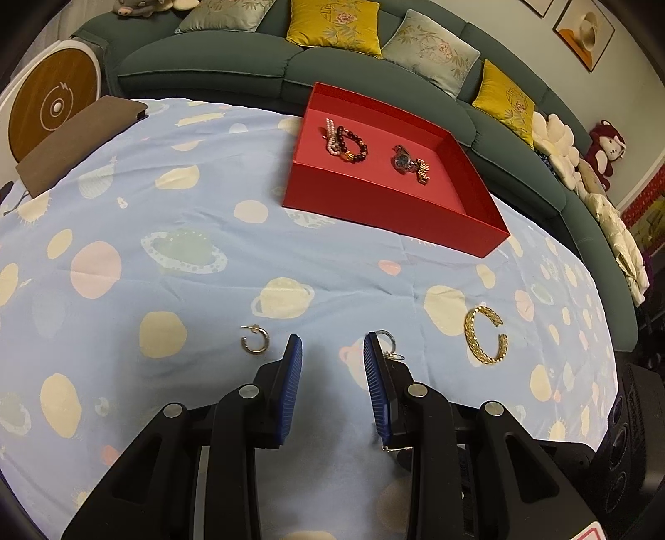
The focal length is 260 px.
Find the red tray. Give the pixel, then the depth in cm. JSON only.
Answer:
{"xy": [374, 207], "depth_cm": 21.6}

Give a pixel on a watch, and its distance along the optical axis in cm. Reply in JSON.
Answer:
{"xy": [409, 164], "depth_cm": 30.2}

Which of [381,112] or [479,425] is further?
[381,112]

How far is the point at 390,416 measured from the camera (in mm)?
71

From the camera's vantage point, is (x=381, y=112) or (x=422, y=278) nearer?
(x=422, y=278)

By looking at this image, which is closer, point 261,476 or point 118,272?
point 261,476

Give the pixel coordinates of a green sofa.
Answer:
(208,70)

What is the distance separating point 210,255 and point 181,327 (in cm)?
5.9

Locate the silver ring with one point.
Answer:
[387, 335]

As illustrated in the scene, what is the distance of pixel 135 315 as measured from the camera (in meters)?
0.134

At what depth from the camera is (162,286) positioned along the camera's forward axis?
15.1cm

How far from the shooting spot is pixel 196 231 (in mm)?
180

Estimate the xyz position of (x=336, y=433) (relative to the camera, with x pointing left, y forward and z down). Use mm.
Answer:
(-2, 141, 97)

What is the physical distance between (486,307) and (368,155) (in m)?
0.235

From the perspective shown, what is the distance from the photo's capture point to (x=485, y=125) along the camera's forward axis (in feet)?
2.546

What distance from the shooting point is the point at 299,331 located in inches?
6.67

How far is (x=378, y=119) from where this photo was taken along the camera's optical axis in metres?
0.351

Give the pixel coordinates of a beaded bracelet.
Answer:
(347,143)

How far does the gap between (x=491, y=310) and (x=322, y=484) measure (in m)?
0.226

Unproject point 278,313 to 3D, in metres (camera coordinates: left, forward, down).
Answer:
(0.037, 0.171, 0.023)

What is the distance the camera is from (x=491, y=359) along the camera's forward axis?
0.205 metres

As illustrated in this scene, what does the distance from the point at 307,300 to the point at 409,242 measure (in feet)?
0.399
